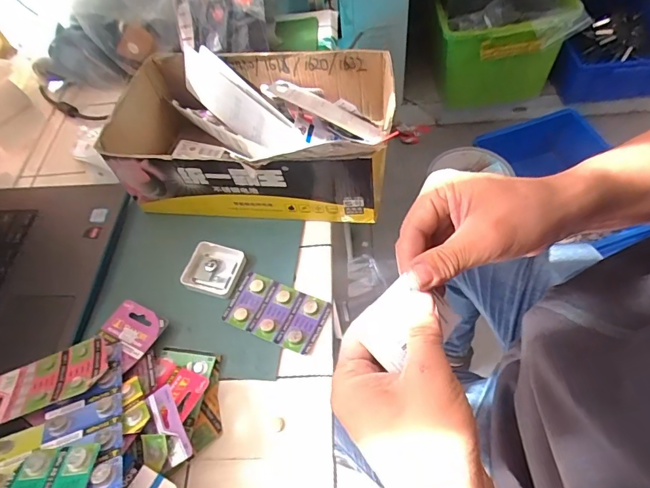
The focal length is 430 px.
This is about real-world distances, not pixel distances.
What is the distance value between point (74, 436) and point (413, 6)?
4.037 ft

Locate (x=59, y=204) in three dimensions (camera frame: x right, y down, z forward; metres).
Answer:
(-0.271, -0.041, 0.439)

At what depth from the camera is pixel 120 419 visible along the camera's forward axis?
0.29 metres

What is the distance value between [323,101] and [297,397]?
0.28m

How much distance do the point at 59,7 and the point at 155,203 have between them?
39.8 cm

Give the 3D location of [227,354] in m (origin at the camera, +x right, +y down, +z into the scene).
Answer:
(-0.079, 0.090, 0.350)

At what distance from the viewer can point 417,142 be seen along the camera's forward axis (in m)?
1.44

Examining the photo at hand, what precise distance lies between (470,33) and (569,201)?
3.349 ft

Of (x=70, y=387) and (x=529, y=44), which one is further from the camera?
(x=529, y=44)

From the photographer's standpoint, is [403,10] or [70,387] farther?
[403,10]

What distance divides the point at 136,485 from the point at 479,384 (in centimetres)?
33.6

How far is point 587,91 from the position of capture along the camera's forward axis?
4.134 ft

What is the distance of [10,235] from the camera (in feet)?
1.37

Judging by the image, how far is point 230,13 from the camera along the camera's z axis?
19.59 inches

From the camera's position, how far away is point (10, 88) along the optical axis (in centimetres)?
53.2

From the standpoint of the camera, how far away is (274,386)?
33.2cm

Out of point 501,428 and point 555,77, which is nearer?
point 501,428

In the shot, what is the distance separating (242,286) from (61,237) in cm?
19.0

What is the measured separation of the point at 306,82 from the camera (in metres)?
0.44

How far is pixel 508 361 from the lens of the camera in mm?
410

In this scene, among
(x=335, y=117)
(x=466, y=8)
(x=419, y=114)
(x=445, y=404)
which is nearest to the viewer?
(x=445, y=404)

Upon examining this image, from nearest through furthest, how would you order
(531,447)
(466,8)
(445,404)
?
(445,404) → (531,447) → (466,8)

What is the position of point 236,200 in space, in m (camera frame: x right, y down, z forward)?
(-0.082, -0.041, 0.398)
